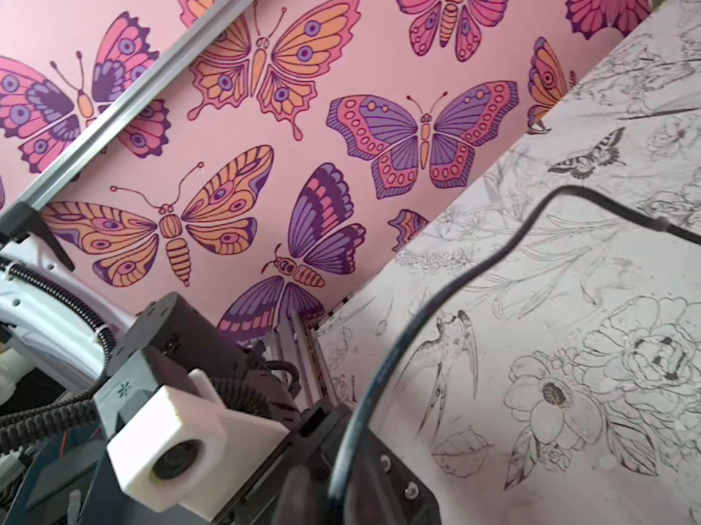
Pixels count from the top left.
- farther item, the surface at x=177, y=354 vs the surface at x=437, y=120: The surface at x=437, y=120.
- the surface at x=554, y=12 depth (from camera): 72 cm.
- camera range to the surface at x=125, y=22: 59 cm.
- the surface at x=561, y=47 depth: 74 cm.
